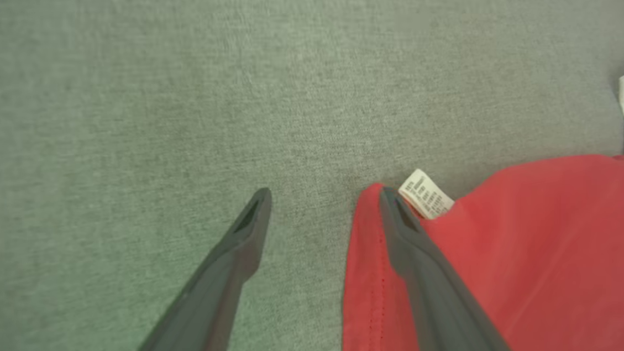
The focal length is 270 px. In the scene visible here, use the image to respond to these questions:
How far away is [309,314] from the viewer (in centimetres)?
11.7

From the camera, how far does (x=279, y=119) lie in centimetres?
12.5

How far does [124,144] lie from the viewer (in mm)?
108

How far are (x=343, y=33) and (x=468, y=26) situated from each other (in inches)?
3.44

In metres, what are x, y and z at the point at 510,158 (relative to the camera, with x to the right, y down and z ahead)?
(0.122, -0.010, 0.158)

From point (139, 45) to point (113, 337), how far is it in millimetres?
118

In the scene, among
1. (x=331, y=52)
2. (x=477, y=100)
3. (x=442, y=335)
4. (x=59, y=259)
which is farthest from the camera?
(x=477, y=100)

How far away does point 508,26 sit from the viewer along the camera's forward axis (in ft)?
0.575

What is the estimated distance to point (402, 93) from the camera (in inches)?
5.64

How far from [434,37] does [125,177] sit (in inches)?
6.79

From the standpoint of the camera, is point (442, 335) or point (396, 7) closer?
point (442, 335)

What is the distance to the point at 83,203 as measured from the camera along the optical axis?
0.102 meters

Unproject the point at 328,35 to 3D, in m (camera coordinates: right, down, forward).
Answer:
(0.008, -0.070, 0.137)

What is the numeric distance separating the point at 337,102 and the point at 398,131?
1.40 inches

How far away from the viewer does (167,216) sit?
0.356ft

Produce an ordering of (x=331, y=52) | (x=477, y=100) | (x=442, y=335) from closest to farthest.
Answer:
(x=442, y=335)
(x=331, y=52)
(x=477, y=100)

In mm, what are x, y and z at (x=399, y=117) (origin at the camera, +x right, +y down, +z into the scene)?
(46, -30, 141)

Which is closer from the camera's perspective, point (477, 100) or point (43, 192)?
point (43, 192)

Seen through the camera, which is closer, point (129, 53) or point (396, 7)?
point (129, 53)

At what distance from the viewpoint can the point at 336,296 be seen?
121mm

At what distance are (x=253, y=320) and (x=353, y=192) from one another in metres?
0.072

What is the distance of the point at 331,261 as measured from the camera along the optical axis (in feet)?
0.401

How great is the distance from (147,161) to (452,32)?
6.99 inches
